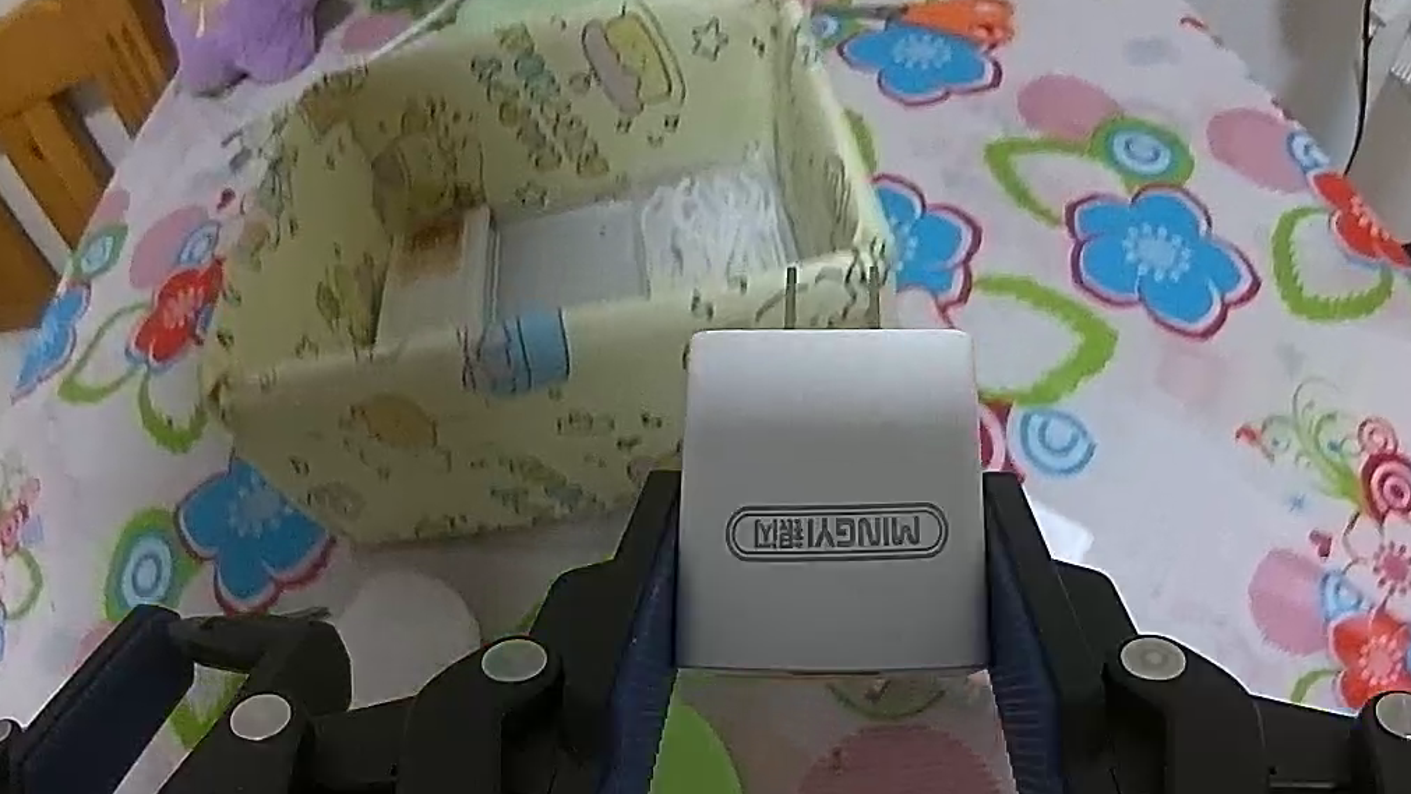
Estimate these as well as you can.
What does the white charger measure across? Tell me briefly.
In reality, the white charger is 37mm wide.
Roughly how far is the white charger at x=832, y=497 from the floral tablecloth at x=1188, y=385 in the actual scene? Answer in a sentence.
From the white charger to the floral tablecloth it is 230mm.
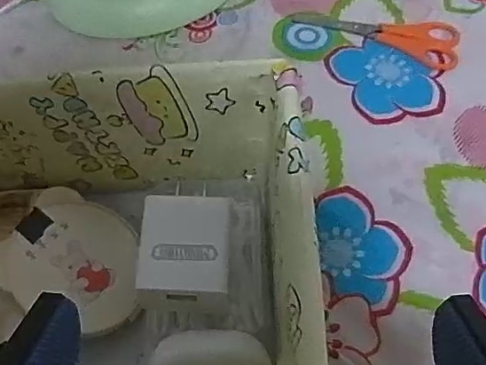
Roughly how far is the white charger at x=185, y=242 from the round cream bear-shaped case at x=73, y=259 in the actual scene? Answer in a sentence.
From the white charger to the round cream bear-shaped case it is 74mm.
